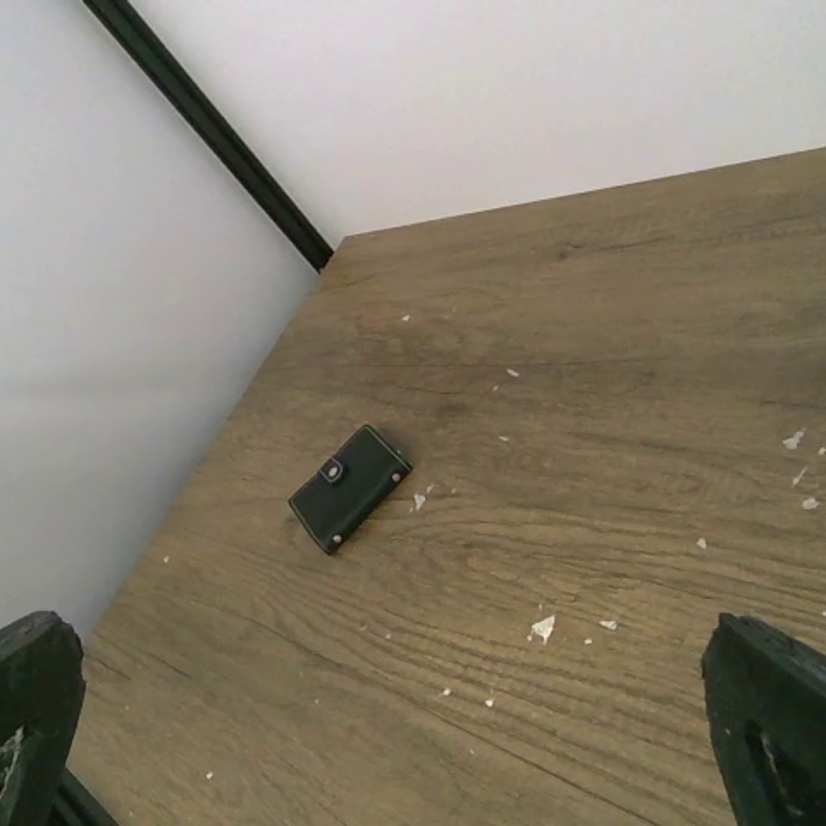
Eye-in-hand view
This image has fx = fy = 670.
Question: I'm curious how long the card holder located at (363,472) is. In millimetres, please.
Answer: It's 103 mm long.

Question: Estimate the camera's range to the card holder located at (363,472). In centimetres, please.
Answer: Roughly 59.7 cm from the viewpoint.

